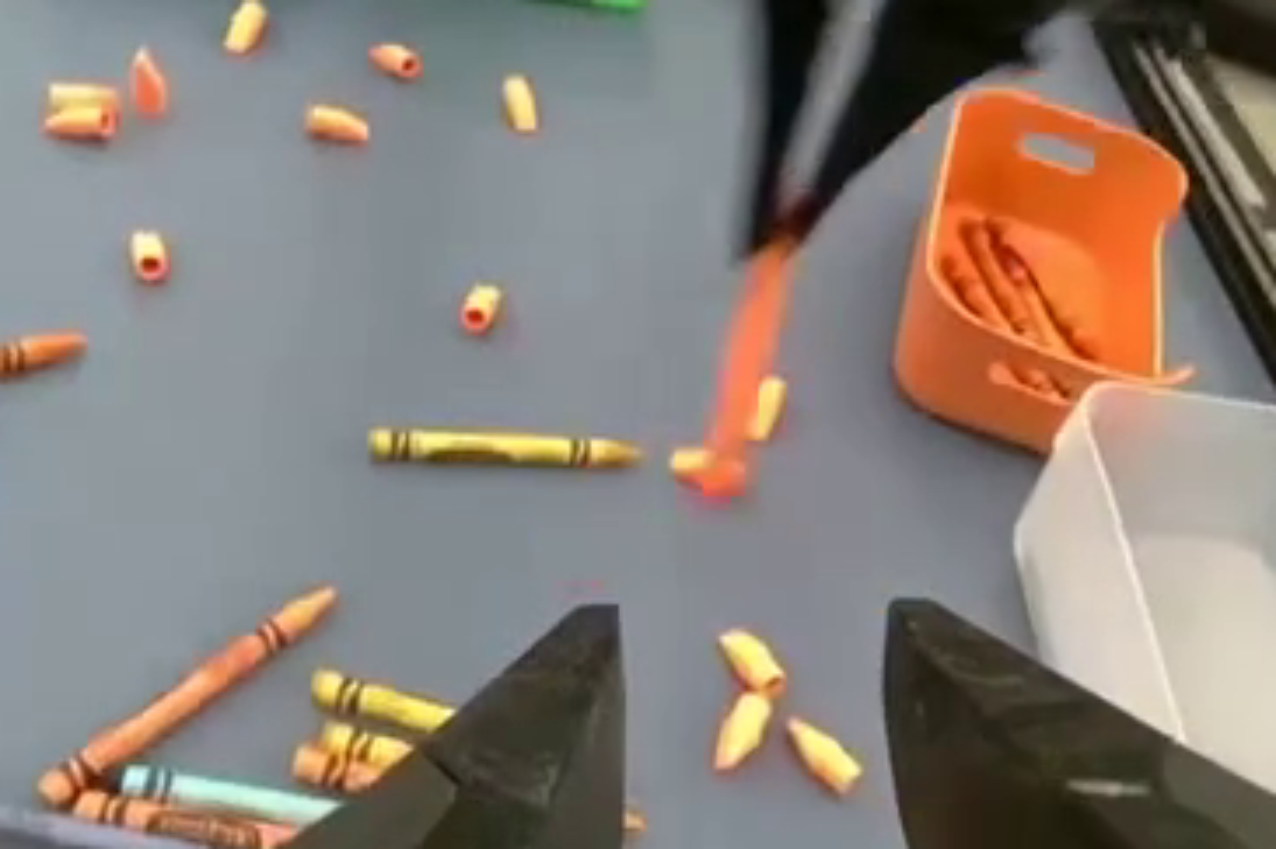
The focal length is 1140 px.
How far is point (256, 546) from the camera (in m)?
0.350
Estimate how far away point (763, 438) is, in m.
0.416
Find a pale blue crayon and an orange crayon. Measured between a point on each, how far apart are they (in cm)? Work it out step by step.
Pale blue crayon: pixel (145, 780), depth ≈ 29.6 cm
Orange crayon: pixel (239, 658), depth ≈ 32.1 cm
Offset across the image ≈ 3.2 cm
Depth offset = 32.1 - 29.6 = 2.5 cm
Distance = sqrt(offset across the image^2 + depth offset^2) = sqrt(3.2^2 + 2.5^2) = 4.1 cm
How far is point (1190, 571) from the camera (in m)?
0.420
